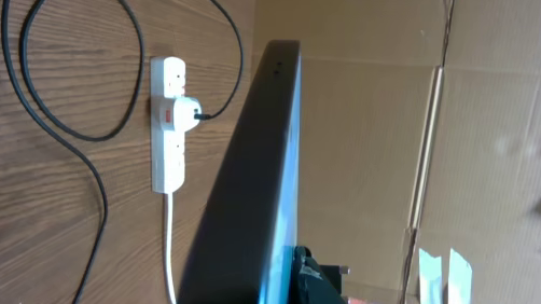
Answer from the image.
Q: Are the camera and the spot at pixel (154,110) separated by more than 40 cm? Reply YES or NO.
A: YES
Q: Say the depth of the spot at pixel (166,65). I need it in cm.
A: 50.0
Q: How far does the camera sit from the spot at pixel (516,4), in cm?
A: 70.7
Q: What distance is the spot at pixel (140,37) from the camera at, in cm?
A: 47.5
